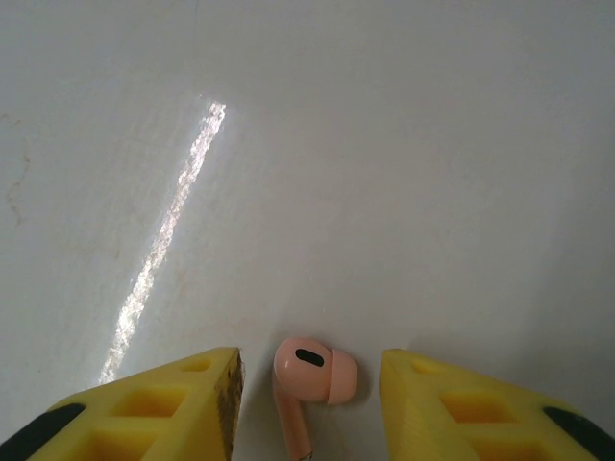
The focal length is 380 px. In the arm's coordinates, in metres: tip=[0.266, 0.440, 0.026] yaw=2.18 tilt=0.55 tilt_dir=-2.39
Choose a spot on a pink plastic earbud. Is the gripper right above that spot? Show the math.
Pink plastic earbud: at (310, 374)
Going straight down, the gripper lands at: (311, 365)
Gap right in the image ≈ 0.000 m
Gap up in the image ≈ -0.002 m
Image right, in the arm's axes = (cos(yaw), sin(yaw)) = (cos(2.18), sin(2.18)) = (-0.572, 0.820)
Image up, in the arm's axes = (-sin(yaw), cos(yaw)) = (-0.820, -0.572)
Move = gap right * image right + gap up * image up = 0.000 * (-0.572, 0.820) + (-0.002) * (-0.820, -0.572) = (0.002, 0.001) m
Goal = tip + move = (0.266, 0.440) + (0.002, 0.001) = (0.268, 0.441) m
Length of the move = sqrt(0.002^2 + 0.001^2) = 0.002 m
Lined up (within 0.02 m)? 0.002 < 0.02, so yes
